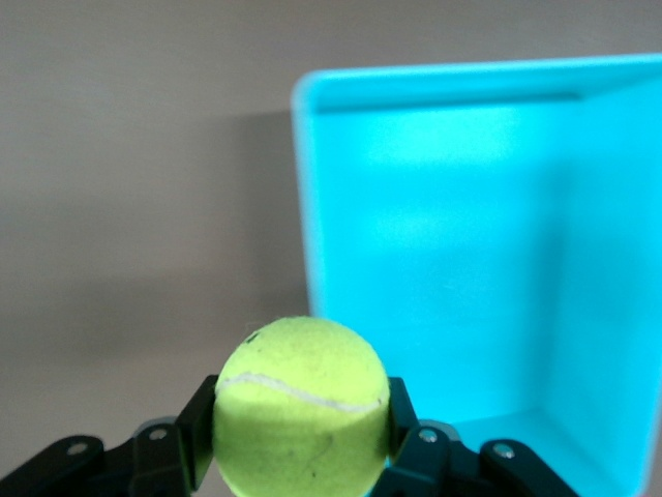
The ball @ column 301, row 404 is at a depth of 12.4 cm.
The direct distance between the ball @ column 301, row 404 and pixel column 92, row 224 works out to 24.9 cm.
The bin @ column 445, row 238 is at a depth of 33.7 cm.
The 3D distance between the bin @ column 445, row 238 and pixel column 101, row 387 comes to 31.1 cm.
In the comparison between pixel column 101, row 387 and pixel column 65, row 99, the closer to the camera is pixel column 65, row 99.
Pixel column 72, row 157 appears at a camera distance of 28.1 cm.
